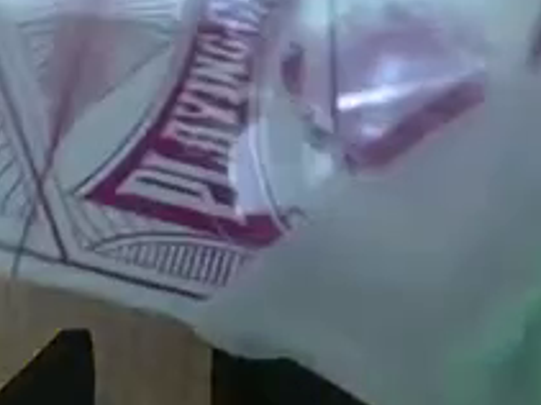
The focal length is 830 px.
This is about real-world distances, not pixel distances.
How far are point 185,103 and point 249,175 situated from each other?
1.2 cm

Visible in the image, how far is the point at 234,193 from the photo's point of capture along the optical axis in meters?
0.106

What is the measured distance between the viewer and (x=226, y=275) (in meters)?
0.107

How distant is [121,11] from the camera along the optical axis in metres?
0.100

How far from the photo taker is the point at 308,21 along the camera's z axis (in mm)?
106

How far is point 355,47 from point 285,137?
0.014 meters

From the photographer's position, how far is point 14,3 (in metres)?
0.098

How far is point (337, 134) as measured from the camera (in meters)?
0.108

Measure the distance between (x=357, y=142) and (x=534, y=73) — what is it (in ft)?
0.079

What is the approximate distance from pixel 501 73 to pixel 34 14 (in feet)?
0.192

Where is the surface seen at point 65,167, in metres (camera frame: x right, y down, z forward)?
(-0.025, -0.004, 0.101)

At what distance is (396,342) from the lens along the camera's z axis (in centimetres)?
11.6

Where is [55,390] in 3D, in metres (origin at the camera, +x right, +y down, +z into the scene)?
(-0.022, 0.019, 0.082)

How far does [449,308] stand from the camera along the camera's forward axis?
4.62 inches

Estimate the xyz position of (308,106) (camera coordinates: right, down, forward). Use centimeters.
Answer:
(0.4, -1.2, 10.7)

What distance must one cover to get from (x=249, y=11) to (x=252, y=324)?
39 mm

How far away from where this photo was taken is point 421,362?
4.62 inches

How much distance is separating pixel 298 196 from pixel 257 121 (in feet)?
0.035
